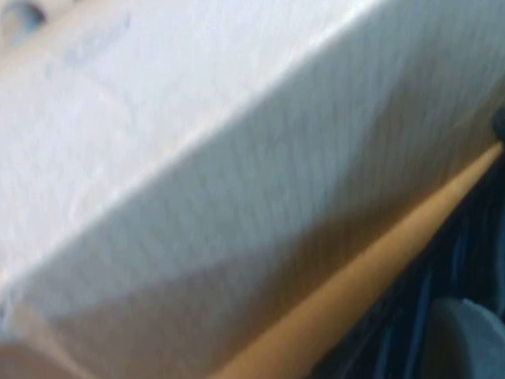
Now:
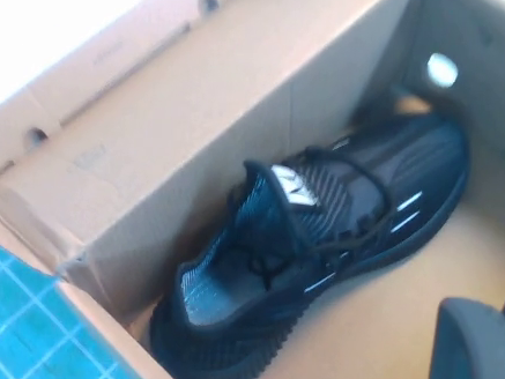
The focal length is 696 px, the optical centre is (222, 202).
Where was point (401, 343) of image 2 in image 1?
out of view
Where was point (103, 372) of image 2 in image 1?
out of view
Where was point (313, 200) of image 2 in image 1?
out of view
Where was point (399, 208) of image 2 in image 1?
out of view
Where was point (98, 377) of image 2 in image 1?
out of view
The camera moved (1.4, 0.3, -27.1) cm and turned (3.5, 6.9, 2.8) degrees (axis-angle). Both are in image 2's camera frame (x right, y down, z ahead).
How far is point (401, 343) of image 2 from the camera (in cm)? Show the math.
Same point in image 1: out of view, so can't triangulate
Depth ≈ 47.1 cm
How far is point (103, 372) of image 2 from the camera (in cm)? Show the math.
Same point in image 1: out of view, so can't triangulate
Depth ≈ 50.0 cm
